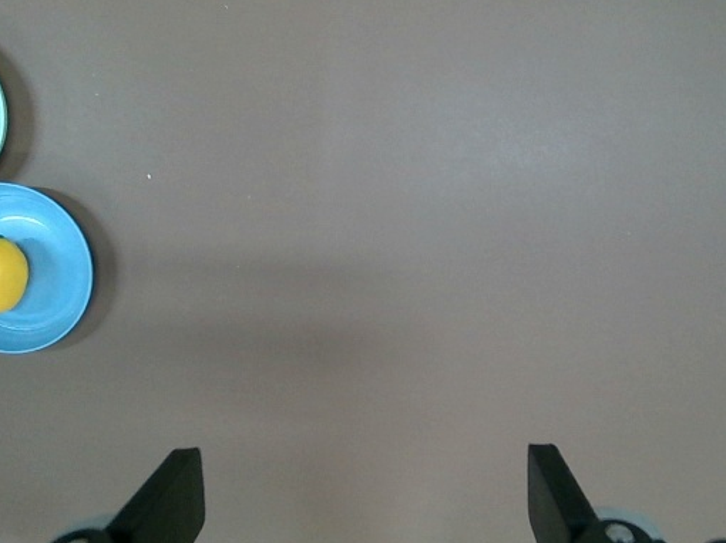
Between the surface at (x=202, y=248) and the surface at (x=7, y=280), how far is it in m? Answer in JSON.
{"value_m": 0.208}
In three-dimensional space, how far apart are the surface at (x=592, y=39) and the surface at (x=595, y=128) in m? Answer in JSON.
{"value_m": 0.098}
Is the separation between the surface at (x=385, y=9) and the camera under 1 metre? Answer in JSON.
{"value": true}
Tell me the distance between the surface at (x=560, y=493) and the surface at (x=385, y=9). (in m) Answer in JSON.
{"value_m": 0.587}
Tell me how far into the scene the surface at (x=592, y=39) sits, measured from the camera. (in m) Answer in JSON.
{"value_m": 0.583}
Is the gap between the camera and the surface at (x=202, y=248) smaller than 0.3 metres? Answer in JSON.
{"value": false}
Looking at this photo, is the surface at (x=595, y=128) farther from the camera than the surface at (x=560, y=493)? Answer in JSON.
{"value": true}
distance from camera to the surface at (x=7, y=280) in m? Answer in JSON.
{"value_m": 0.629}
